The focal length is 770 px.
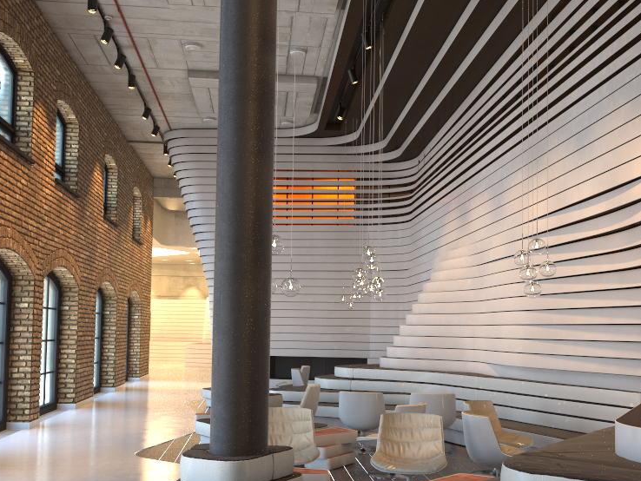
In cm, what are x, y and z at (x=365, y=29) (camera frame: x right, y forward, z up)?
(68, 1183, 320)

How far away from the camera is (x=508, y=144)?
403 inches

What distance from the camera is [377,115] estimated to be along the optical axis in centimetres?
1533

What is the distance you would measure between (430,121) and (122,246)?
8.50m

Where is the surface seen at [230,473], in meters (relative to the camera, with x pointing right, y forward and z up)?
(-0.54, 4.54, -1.40)

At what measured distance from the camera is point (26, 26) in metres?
11.0

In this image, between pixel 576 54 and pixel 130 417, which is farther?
pixel 130 417

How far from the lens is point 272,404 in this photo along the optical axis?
361 inches

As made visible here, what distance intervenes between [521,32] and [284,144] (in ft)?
28.2

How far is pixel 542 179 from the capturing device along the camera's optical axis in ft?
29.3

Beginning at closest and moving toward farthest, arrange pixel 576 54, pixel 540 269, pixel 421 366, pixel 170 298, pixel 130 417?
pixel 540 269
pixel 576 54
pixel 421 366
pixel 130 417
pixel 170 298

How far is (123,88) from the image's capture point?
15224 mm

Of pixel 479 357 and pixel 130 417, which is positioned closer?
pixel 479 357

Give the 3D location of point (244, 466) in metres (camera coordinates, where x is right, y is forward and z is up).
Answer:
(-0.46, 4.58, -1.37)

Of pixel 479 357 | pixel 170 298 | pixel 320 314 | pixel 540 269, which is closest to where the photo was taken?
pixel 540 269

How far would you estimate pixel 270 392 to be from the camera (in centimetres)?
1210

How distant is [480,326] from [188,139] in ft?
31.1

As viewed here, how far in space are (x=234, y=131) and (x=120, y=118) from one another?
43.0 feet

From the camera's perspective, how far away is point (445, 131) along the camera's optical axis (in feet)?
47.2

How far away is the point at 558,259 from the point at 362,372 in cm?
446

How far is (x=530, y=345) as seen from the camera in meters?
9.47

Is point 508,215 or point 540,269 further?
point 508,215

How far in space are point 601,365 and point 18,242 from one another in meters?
7.73
